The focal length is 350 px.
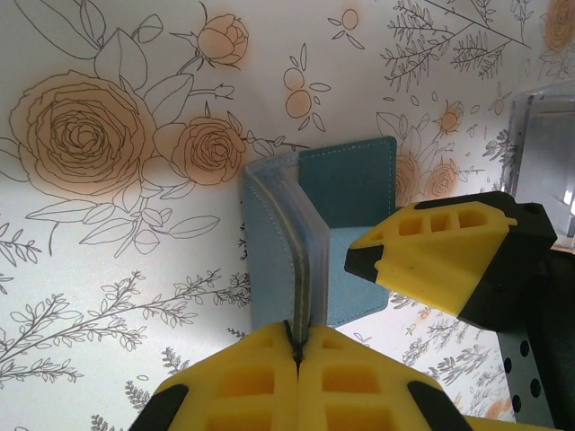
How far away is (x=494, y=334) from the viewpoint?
0.330 m

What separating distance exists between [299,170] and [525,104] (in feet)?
0.586

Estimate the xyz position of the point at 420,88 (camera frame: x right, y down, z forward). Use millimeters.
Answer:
(68, -67, 182)

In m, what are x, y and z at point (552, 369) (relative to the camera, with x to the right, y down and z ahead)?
(0.094, 0.055, 0.125)

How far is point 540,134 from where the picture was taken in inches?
8.98

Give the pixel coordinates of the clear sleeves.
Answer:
(301, 269)

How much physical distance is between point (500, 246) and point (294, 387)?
0.109 meters

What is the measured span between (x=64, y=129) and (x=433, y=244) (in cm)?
13.7

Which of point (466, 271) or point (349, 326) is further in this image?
point (349, 326)

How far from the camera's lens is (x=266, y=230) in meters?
0.144

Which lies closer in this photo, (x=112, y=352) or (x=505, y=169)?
(x=112, y=352)

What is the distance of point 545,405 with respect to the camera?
4.77 inches

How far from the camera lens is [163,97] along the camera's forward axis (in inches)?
4.72

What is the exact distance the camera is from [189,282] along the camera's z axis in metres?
0.146

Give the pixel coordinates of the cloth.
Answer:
(109,134)

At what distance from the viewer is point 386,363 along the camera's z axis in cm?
7.0

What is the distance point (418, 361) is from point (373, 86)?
211 millimetres

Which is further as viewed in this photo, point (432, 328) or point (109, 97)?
point (432, 328)

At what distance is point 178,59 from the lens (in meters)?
0.119
